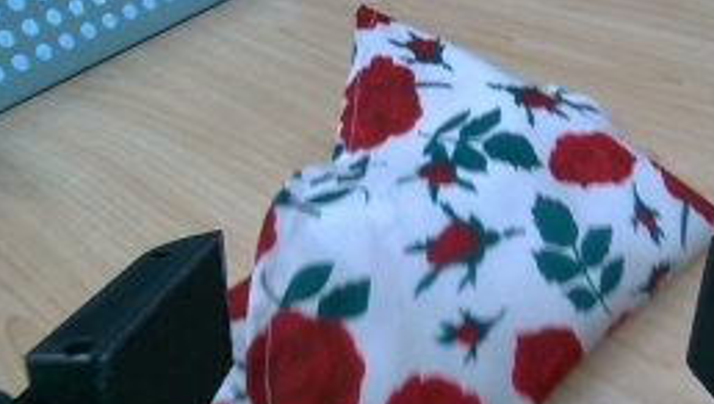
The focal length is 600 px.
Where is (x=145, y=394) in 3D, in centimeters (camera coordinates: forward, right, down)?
(6.1, -2.1, 2.0)

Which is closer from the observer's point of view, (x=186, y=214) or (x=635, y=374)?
(x=635, y=374)

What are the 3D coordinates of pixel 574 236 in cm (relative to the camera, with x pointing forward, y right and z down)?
(17.7, 6.6, 1.0)

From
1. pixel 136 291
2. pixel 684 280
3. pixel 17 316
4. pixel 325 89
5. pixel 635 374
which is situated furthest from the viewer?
pixel 325 89

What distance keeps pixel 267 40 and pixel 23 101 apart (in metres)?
0.15

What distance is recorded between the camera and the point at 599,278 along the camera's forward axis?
0.17m

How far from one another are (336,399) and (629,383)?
0.09m

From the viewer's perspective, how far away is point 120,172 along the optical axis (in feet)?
1.03

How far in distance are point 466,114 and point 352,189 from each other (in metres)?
0.06

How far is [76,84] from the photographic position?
398 mm

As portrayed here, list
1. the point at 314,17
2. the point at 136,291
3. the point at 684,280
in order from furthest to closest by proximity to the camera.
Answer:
the point at 314,17, the point at 684,280, the point at 136,291

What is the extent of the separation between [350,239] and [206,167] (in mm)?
156

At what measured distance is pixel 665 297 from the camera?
19.3cm

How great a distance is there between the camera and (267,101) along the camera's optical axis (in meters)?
0.34

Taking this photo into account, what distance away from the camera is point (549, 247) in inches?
6.86

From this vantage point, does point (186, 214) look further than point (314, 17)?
No

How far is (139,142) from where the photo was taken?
33.1cm

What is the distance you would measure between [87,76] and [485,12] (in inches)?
10.17

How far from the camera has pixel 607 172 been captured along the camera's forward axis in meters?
0.19

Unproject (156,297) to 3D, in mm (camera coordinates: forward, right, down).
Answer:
(66, -22, 10)

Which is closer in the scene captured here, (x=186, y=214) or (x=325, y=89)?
(x=186, y=214)

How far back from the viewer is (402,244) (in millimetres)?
169

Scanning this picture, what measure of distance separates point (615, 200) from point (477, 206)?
0.05 m
